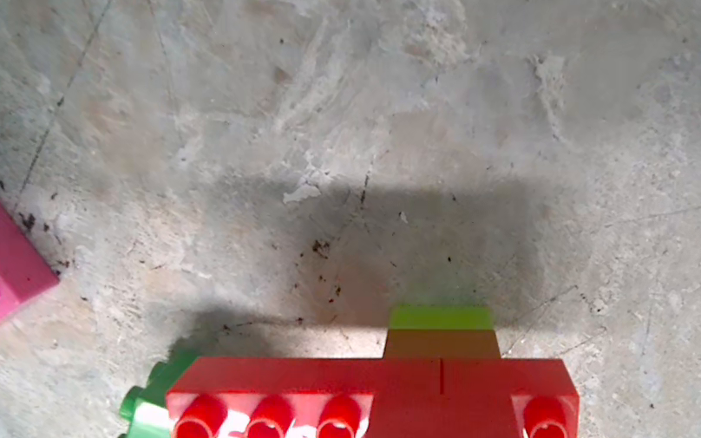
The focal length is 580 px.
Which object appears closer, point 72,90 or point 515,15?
point 515,15

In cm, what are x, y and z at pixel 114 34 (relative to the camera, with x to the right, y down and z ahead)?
(-6.6, -4.8, 18.3)

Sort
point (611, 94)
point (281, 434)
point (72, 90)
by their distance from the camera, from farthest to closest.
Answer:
point (72, 90), point (611, 94), point (281, 434)

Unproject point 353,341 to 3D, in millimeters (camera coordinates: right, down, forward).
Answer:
(3, 38, 192)

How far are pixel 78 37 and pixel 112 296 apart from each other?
0.073 meters

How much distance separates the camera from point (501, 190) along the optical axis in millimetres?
177

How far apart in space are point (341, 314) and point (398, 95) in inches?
2.63

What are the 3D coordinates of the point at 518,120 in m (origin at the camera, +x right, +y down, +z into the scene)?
(0.051, -0.027, 0.172)

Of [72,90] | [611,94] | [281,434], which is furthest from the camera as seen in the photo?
[72,90]

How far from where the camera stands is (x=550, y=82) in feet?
0.555

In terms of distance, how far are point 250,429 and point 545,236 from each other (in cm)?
10.2

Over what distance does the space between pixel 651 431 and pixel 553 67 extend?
11.9 centimetres

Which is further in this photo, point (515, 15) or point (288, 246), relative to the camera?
point (288, 246)

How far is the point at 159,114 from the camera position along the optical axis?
186mm

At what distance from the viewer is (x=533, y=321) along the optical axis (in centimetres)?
18.3

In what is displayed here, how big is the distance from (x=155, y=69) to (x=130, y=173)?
0.100 ft

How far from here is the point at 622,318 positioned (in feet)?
0.587

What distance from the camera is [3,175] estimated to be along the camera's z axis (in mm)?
196

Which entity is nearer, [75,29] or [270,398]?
[270,398]

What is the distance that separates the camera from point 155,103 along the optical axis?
0.186 meters

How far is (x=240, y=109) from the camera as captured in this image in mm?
183

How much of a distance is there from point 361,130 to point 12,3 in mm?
103

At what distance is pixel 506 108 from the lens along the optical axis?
0.172 m
